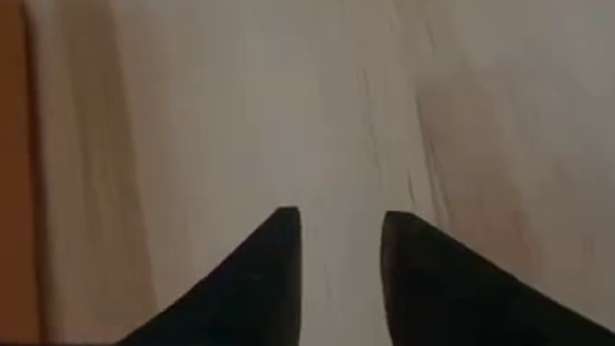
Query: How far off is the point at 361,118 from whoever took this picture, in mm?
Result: 184 millimetres
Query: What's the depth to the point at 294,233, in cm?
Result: 9.5 centimetres
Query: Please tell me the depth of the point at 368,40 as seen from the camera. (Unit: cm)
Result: 18.4 centimetres
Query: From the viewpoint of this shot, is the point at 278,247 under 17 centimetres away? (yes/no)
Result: yes
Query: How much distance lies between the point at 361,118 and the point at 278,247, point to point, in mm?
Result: 104 millimetres
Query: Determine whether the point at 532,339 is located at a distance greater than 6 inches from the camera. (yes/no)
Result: no
